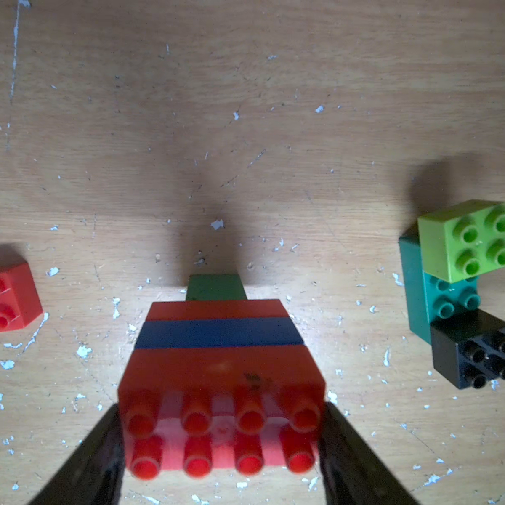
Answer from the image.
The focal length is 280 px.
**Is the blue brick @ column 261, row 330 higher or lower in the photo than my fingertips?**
higher

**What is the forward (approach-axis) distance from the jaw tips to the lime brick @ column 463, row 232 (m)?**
0.064 metres

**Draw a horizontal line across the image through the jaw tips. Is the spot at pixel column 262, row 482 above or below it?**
below

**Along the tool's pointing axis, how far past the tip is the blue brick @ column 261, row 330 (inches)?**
0.9 inches

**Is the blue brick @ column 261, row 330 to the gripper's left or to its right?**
right

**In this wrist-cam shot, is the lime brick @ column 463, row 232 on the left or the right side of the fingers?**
right

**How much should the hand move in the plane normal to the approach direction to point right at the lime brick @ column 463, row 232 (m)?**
right by 0.119 metres, then up by 0.036 metres

